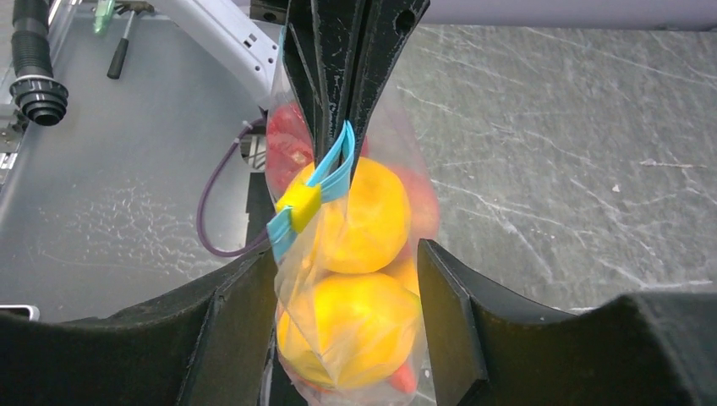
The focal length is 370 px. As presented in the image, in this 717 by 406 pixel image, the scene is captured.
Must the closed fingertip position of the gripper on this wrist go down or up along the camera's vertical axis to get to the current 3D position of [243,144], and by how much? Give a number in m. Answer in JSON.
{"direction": "up", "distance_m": 0.108}

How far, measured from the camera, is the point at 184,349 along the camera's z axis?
0.067 m

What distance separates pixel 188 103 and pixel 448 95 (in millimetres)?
438

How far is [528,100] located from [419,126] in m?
0.195

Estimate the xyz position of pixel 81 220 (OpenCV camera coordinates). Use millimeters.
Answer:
(-420, 28, 538)

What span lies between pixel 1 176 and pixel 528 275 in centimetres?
81.0

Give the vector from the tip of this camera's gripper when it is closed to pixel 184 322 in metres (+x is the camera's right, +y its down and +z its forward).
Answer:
(-0.029, 0.004, -0.080)

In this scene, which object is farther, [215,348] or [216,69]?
[216,69]

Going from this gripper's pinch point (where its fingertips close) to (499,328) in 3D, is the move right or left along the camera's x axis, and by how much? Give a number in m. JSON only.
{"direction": "right", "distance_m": 0.028}

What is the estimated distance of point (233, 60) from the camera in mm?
411

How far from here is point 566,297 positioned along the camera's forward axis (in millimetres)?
501

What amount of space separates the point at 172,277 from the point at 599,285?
1.955 ft

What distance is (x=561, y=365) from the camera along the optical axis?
4.7 centimetres

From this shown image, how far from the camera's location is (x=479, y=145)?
586 mm

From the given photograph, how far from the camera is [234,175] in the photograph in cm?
56.0

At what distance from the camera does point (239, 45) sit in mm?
400

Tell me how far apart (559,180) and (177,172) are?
1.934 feet

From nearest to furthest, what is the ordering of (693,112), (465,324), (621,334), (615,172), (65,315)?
(621,334)
(465,324)
(65,315)
(615,172)
(693,112)

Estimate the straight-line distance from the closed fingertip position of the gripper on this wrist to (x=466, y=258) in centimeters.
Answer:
40.5

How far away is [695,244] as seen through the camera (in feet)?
1.732

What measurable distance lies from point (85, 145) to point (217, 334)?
66.2cm

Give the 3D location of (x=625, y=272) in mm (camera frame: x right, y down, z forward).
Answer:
(368, 101, 513)

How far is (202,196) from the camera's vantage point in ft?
1.791

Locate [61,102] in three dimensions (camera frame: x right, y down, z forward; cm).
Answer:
(-48.0, -15.6, 57.3)

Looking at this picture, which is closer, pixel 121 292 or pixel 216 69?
pixel 121 292

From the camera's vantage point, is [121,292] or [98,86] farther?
[98,86]

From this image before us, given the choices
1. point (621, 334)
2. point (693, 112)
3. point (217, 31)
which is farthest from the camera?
point (693, 112)
